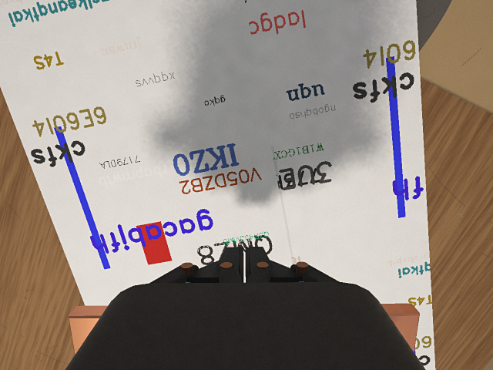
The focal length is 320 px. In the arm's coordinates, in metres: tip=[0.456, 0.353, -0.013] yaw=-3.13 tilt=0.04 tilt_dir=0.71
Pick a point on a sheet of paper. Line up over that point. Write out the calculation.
Sheet of paper: at (226, 137)
Where the gripper would land: (246, 227)
Offset right in the image ~ -0.010 m
Offset up in the image ~ 0.051 m
Image right, in the arm's axes = (cos(yaw), sin(yaw)) = (cos(-3.13), sin(-3.13)) = (-1.000, -0.012)
Image up, in the arm's axes = (-sin(yaw), cos(yaw)) = (0.012, -1.000)
Move = offset right * image right + offset up * image up = -0.010 * (-1.000, -0.012) + 0.051 * (0.012, -1.000) = (0.011, -0.051) m
Goal = tip + move = (0.456, 0.353) + (0.011, -0.051) = (0.467, 0.302) m
Distance to move = sqrt(0.011**2 + (-0.051)**2) = 0.052 m
Lined up already (within 0.02 m)? 0.052 >= 0.02, so no
